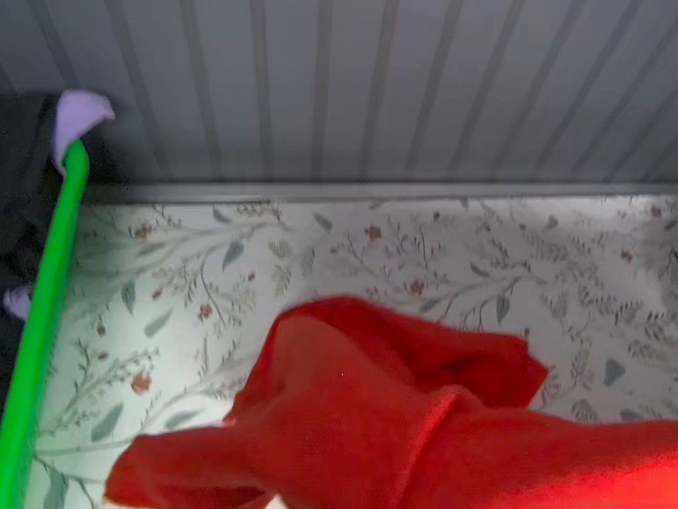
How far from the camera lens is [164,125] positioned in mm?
476

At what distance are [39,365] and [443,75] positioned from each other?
0.397m

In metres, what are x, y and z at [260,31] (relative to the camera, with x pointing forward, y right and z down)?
(0.393, -0.067, -0.183)

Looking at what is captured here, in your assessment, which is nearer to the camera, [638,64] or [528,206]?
[638,64]

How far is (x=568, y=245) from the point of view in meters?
0.516

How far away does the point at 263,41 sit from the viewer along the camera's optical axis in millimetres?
401

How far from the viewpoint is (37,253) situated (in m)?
0.397

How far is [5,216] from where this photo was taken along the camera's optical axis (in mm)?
376

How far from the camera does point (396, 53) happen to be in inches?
16.43

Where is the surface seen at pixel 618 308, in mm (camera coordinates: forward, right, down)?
(480, 303, 54)

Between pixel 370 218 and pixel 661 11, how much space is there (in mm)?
341

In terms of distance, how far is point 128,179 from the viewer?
0.539 meters

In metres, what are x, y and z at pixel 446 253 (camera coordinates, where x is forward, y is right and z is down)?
(0.500, 0.120, -0.003)

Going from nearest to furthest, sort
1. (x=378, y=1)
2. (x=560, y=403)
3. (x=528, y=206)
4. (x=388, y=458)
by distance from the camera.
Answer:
(x=388, y=458)
(x=378, y=1)
(x=560, y=403)
(x=528, y=206)

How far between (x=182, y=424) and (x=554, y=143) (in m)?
0.482

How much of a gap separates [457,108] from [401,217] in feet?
0.422

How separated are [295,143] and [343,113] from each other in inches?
2.57

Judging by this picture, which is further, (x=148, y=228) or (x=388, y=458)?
(x=148, y=228)

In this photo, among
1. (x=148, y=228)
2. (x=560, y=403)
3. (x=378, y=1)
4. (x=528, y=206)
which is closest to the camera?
(x=378, y=1)

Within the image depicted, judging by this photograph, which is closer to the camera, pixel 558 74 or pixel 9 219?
pixel 9 219

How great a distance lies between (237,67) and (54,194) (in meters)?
0.182

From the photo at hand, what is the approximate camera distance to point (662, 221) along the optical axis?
54.5 cm

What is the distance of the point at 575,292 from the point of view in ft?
1.596
